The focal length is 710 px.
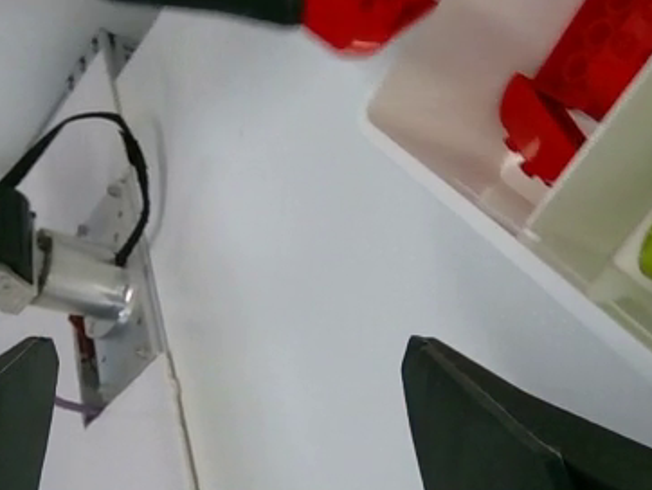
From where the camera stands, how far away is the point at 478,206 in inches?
10.33

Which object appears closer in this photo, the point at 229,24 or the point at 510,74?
the point at 510,74

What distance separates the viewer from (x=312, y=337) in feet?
1.424

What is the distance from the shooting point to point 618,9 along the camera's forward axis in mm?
317

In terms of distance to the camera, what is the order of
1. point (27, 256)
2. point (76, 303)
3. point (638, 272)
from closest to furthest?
point (638, 272) → point (27, 256) → point (76, 303)

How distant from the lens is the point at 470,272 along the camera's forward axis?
367 mm

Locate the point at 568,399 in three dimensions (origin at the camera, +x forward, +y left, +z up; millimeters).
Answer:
(317, -103, -66)

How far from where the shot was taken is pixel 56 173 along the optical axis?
77.4 centimetres

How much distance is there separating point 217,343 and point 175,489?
0.107m

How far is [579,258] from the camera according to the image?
280 millimetres

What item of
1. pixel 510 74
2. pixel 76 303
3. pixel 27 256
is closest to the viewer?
pixel 510 74

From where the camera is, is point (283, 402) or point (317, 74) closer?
point (283, 402)

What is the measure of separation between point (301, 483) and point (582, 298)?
243 millimetres

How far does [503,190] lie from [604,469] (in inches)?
10.72

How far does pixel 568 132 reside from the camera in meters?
0.315

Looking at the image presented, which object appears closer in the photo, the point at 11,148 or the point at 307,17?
the point at 307,17

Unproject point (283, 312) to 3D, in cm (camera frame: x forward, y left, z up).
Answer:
(45.9, 2.8, -4.4)

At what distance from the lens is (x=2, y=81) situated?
2.660 ft

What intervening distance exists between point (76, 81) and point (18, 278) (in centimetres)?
38.0

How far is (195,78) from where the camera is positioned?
0.614 meters

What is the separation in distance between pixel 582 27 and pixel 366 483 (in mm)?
246

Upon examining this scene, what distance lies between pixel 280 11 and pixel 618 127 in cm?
12.6

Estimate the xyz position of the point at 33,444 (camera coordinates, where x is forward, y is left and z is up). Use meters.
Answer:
(0.125, 0.054, -0.037)
